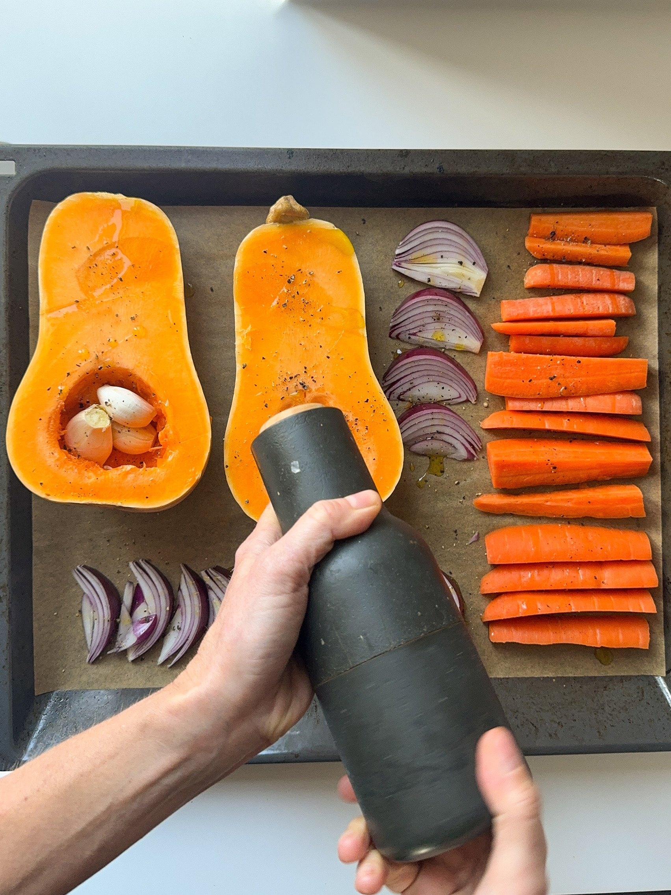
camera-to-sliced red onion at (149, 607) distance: 48.7 cm
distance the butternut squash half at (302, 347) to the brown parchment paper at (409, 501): 12.9 cm
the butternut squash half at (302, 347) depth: 45.1 cm
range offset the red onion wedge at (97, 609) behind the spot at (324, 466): 14.7 cm
